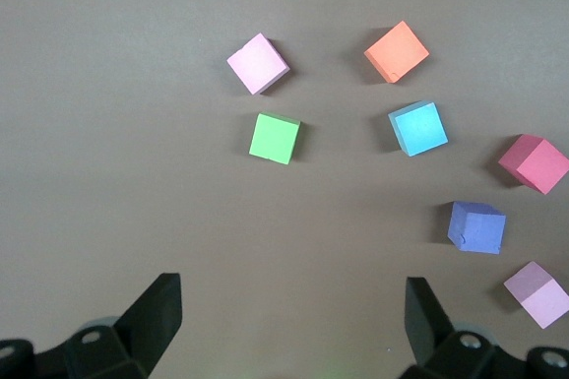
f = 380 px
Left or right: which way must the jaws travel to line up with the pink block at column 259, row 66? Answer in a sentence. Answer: That's left.
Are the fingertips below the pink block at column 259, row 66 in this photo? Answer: Yes.
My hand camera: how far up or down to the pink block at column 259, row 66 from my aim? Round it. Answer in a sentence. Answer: Move 0.15 metres up.
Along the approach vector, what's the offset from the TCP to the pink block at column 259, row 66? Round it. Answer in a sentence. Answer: It's 0.39 metres.
